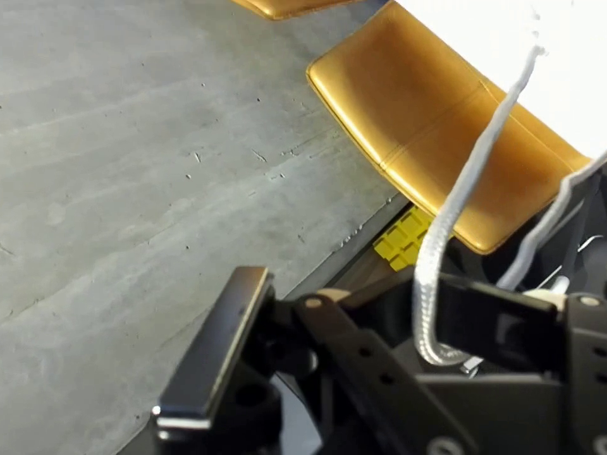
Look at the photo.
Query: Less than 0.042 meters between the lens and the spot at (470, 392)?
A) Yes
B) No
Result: B
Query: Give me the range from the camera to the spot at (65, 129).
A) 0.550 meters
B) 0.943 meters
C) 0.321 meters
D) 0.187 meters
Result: A
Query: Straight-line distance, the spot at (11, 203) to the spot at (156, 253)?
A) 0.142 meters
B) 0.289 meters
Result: A
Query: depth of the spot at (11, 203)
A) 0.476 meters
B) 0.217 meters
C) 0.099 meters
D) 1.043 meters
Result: A
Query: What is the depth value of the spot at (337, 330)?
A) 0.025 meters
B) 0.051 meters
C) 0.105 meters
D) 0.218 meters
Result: C
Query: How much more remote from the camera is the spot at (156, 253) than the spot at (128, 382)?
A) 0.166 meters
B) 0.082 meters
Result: B
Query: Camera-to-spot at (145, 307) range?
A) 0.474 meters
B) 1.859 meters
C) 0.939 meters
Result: A
